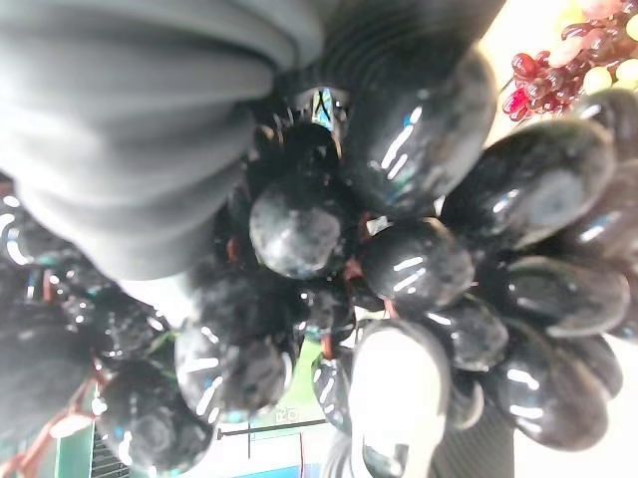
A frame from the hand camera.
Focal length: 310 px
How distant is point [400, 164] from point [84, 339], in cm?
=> Approximately 9.2 centimetres
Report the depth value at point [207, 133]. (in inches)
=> Approximately 2.2 inches
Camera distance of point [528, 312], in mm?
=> Approximately 78 millimetres
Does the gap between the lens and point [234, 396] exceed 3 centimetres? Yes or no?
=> Yes
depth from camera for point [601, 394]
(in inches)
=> Approximately 2.8 inches
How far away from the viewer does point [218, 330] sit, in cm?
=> Approximately 7.1 centimetres
